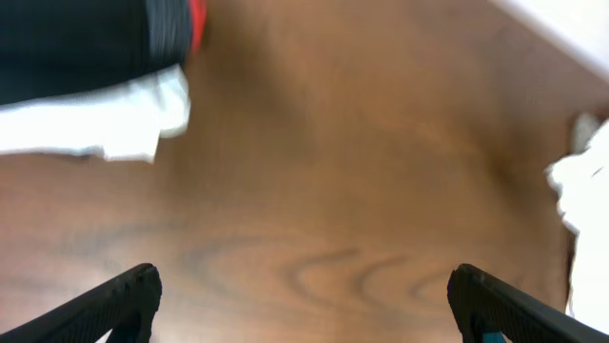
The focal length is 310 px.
Q1. Relative to where the hand is now, is the white garment at 108,122 left or right?
A1. Left

Q2. The white garment at 108,122: still ahead of the fingertips after they advance 8.9 centimeters in the direction they face? Reply YES or NO.
A2. YES

